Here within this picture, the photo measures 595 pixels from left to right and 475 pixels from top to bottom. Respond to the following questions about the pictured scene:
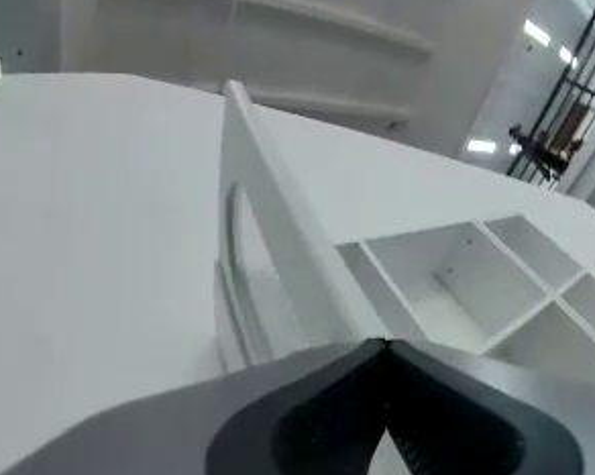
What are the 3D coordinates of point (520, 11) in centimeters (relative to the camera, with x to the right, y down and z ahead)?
(336.7, -361.3, 320.2)

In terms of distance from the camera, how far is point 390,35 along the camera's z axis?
150.50 inches

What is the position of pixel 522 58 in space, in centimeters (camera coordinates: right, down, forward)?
(381.7, -314.8, 383.5)

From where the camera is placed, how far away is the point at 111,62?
3.368m

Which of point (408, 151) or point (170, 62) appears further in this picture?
point (170, 62)

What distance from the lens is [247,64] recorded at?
3.763 meters

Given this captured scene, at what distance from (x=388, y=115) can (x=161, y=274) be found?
4.966 meters

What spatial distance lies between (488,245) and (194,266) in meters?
0.772

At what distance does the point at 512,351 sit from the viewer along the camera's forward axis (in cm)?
69.4

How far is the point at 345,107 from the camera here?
4.513 metres

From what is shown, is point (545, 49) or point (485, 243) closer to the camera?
point (485, 243)

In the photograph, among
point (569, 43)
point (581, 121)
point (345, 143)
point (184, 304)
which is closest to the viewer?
point (184, 304)

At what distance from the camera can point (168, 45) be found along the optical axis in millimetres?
3402

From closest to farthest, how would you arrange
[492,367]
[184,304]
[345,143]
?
[492,367]
[184,304]
[345,143]

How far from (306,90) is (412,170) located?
3271 millimetres

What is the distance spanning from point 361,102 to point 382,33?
1146mm

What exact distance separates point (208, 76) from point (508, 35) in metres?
4.689

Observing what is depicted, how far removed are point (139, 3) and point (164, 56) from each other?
706 mm

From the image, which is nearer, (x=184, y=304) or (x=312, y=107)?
(x=184, y=304)

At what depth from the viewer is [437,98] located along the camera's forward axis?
14.957 ft

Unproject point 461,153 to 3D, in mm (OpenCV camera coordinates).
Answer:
(3093, -1583, 5132)

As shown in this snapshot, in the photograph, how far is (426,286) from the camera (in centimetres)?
88.0

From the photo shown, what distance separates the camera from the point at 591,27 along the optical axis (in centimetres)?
217.2
